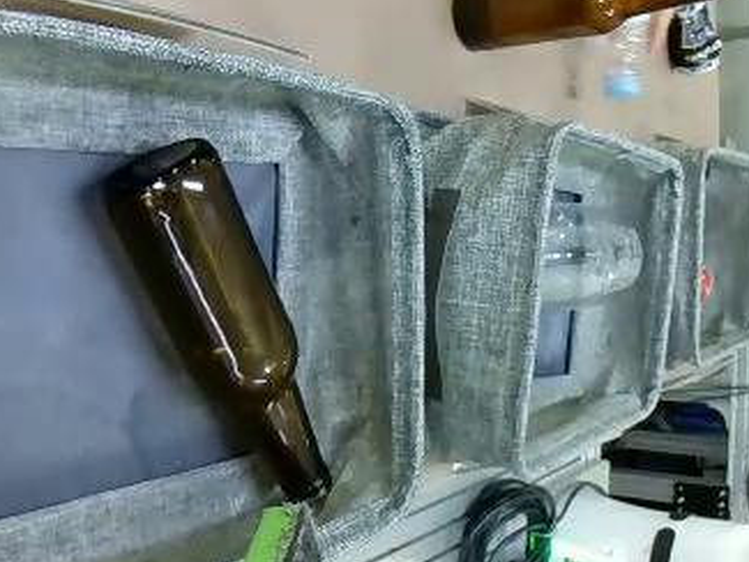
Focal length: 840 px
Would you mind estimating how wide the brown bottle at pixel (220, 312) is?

5.5 cm

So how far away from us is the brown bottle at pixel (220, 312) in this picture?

37.3 cm

